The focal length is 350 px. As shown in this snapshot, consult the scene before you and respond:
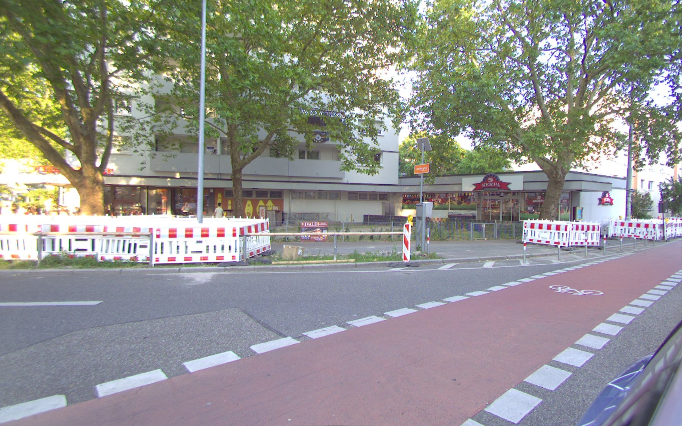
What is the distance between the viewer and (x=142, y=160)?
26315 mm

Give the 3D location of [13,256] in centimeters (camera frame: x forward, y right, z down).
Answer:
(896, -820, 117)

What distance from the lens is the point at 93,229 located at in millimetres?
9096

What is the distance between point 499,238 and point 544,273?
9899mm

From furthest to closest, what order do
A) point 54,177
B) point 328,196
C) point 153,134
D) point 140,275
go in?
1. point 328,196
2. point 153,134
3. point 54,177
4. point 140,275

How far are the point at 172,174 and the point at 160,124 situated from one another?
638 cm

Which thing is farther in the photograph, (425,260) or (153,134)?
(153,134)

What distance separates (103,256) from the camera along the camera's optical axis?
353 inches

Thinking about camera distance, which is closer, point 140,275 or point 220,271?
point 140,275

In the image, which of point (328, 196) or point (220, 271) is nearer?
point (220, 271)

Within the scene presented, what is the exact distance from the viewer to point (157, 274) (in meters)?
8.08

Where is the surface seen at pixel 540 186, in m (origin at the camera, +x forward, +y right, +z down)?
(23.93, 13.84, -1.45)

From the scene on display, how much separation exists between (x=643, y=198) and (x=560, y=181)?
3035cm

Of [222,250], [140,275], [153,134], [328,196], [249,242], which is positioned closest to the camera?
[140,275]

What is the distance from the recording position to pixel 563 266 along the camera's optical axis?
990 centimetres

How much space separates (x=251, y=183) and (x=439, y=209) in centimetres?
1596

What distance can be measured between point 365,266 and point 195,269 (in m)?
4.44

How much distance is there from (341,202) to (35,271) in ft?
78.9

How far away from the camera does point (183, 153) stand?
87.7 ft

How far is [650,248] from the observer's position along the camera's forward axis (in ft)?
50.6

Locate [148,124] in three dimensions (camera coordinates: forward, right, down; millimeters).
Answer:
(26379, -14037, -6112)

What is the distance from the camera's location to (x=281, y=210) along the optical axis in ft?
95.7

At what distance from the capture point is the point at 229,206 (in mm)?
28132
